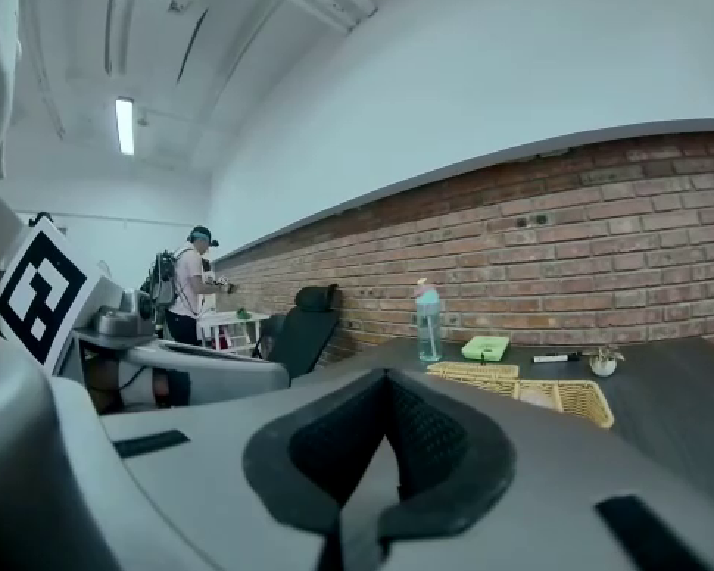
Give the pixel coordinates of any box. (567, 399)
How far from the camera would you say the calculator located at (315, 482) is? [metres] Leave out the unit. not in the image
